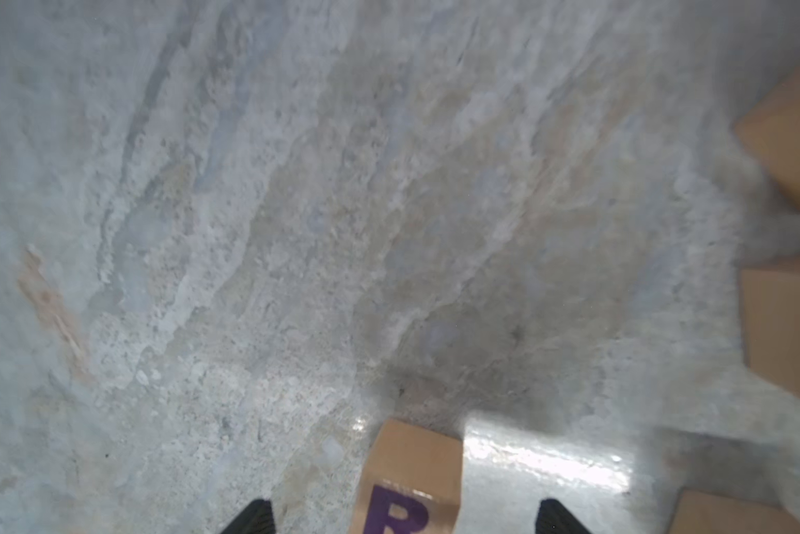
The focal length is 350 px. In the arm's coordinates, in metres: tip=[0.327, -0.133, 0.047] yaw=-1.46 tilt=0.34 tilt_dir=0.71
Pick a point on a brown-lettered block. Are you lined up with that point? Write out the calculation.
Brown-lettered block: at (409, 498)
Spot straight below the gripper: (409, 503)
Error right in the picture ≈ 0.000 m
Error up in the picture ≈ 0.001 m
Picture right, in the arm's axes = (cos(yaw), sin(yaw)) = (cos(-1.46), sin(-1.46)) = (0.111, -0.994)
Picture up, in the arm's axes = (-sin(yaw), cos(yaw)) = (0.994, 0.111)
Move = error right · picture right + error up · picture up = 0.000 · (0.111, -0.994) + 0.001 · (0.994, 0.111) = (0.001, 0.000) m
Target = tip + move = (0.327, -0.133) + (0.001, 0.000) = (0.328, -0.133) m
Length of the move = √(0.001² + 0.000²) = 0.001 m
Lined up (within 0.02 m)? 0.001 < 0.02, so yes
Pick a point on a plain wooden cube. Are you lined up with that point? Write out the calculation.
Plain wooden cube: at (794, 324)
Spot straight below the gripper: (409, 503)
Error right in the picture ≈ 0.090 m
Error up in the picture ≈ 0.049 m
Picture right, in the arm's axes = (cos(yaw), sin(yaw)) = (cos(-1.46), sin(-1.46)) = (0.111, -0.994)
Picture up, in the arm's axes = (-sin(yaw), cos(yaw)) = (0.994, 0.111)
Move = error right · picture right + error up · picture up = 0.090 · (0.111, -0.994) + 0.049 · (0.994, 0.111) = (0.059, -0.084) m
Target = tip + move = (0.327, -0.133) + (0.059, -0.084) = (0.386, -0.217) m
Length of the move = √(0.059² + (-0.084)²) = 0.103 m
Lined up (within 0.02 m)? 0.103 ≥ 0.02, so no
